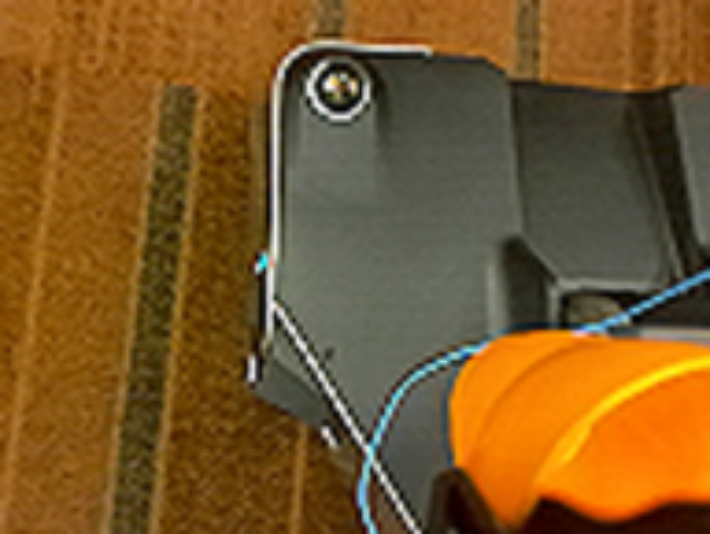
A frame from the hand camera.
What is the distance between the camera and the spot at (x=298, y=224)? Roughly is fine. ~443 mm
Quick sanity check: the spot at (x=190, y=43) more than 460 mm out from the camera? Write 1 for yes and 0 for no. 1
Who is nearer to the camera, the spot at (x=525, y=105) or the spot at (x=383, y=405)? the spot at (x=383, y=405)
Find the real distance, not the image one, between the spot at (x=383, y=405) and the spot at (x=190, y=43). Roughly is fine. ~586 mm
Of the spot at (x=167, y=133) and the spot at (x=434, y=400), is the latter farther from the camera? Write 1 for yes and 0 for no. 0
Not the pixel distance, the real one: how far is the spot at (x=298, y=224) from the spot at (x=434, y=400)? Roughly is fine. ~185 mm
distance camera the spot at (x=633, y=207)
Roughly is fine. ~530 mm
